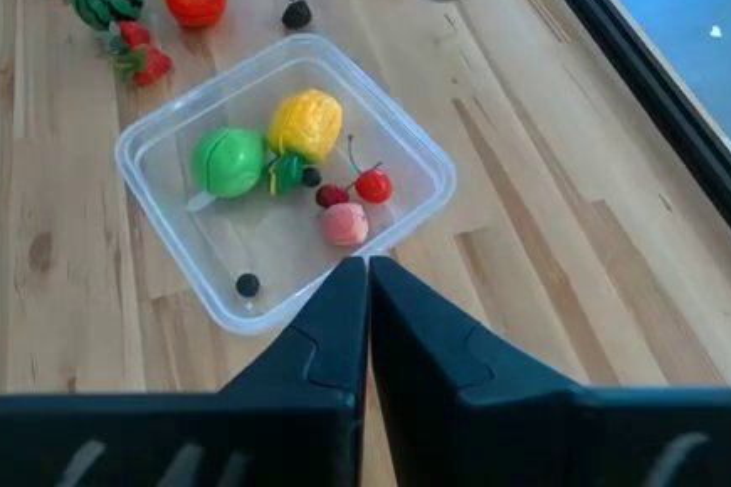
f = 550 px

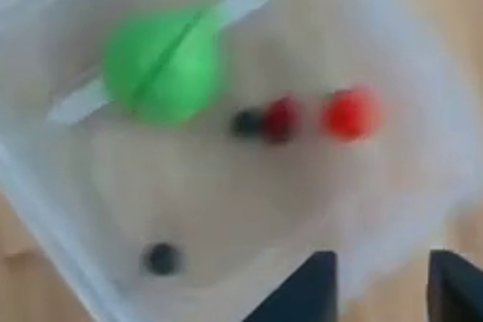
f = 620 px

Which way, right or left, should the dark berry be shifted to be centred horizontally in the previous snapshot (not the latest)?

Right.

